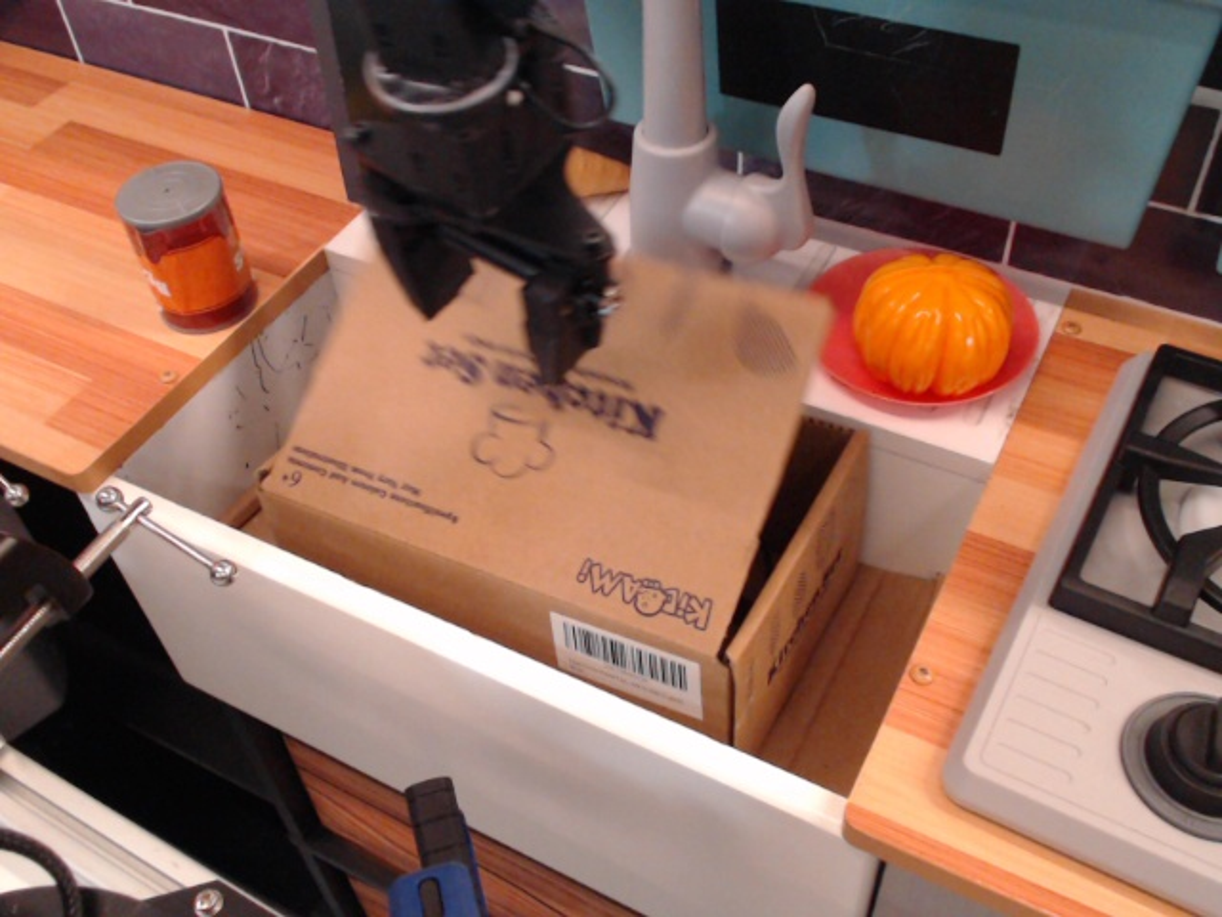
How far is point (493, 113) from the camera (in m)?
0.319
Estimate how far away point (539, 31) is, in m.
0.319
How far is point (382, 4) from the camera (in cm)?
29.0
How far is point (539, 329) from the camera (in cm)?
35.7
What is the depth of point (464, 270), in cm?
41.4
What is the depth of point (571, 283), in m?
0.345
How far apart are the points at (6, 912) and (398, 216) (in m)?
0.221
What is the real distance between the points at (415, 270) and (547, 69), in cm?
9.1
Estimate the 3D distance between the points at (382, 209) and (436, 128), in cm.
5.8
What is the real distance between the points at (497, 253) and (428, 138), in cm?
4.7
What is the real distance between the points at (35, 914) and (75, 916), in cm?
0.9
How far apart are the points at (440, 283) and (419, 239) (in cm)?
2.4
